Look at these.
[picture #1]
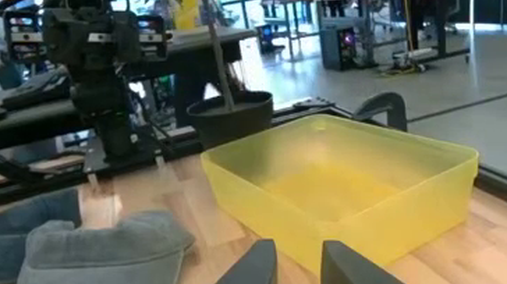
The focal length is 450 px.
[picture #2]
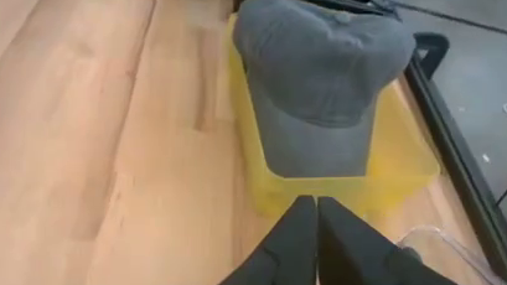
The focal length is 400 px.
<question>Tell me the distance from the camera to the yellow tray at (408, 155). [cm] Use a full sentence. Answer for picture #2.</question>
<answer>From where the picture was taken, the yellow tray at (408, 155) is about 43.7 cm away.</answer>
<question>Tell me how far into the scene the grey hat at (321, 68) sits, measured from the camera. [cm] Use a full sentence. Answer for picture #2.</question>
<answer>The distance between the lens and the grey hat at (321, 68) is 37.2 cm.</answer>
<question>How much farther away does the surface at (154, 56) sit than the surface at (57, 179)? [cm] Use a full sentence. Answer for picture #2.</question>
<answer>Relative to the camera, the surface at (154, 56) is deeper than the surface at (57, 179) by 14.1 cm.</answer>
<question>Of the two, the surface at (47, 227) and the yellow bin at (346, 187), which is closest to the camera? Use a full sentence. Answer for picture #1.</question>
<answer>Of the surface at (47, 227) and the yellow bin at (346, 187), nearest the camera position is the surface at (47, 227).</answer>
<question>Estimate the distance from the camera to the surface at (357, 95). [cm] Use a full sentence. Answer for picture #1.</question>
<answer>From the lens, the surface at (357, 95) is about 399.8 cm away.</answer>
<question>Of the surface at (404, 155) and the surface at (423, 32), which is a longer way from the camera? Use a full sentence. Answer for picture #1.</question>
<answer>Of the surface at (404, 155) and the surface at (423, 32), the camera is farther from the surface at (423, 32).</answer>
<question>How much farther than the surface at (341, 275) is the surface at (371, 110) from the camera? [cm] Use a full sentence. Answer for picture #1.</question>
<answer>Depth-wise, the surface at (371, 110) exceeds the surface at (341, 275) by 64.6 cm.</answer>
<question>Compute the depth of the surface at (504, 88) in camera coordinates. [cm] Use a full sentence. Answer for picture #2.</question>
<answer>The picture puts the surface at (504, 88) at a depth of 242.0 cm.</answer>
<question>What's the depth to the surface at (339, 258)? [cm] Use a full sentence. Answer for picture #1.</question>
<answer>Seen from the camera, the surface at (339, 258) lies at a depth of 9.1 cm.</answer>
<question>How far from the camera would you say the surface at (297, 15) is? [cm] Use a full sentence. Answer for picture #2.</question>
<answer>The surface at (297, 15) appears at a camera distance of 37.2 cm.</answer>
